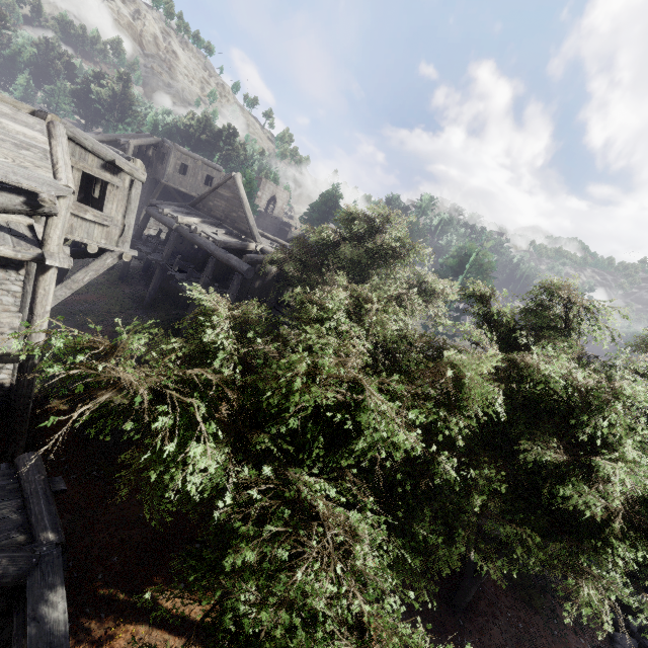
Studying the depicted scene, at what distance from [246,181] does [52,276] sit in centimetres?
2990

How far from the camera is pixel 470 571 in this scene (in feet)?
27.1

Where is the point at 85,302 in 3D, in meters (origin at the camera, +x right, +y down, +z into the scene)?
(-13.34, -1.22, 18.12)

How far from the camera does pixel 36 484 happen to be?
226 inches

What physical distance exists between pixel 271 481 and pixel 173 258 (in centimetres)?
1943

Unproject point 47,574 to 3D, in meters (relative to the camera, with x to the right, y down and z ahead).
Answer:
(-3.84, 3.47, 4.49)

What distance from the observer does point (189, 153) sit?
27.1 meters

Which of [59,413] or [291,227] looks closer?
[59,413]

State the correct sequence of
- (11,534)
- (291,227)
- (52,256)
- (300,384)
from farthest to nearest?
(291,227) > (52,256) > (11,534) > (300,384)

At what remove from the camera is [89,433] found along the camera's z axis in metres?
10.8

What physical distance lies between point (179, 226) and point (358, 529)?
18.8 meters

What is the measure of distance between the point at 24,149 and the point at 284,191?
1864 inches

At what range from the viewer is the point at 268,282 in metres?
18.9

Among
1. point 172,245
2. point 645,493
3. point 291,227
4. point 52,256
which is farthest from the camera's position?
point 291,227

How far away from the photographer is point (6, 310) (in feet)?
32.0

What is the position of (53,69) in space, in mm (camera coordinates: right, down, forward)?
(-47910, -45044, 57312)

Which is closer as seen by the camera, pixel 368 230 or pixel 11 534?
pixel 11 534

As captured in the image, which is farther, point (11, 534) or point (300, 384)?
point (11, 534)

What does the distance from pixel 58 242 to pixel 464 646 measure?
13897 millimetres

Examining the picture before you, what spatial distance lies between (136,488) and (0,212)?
7916 millimetres

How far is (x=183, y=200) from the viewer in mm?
29328

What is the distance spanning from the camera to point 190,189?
2833cm

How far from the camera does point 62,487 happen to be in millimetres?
6074
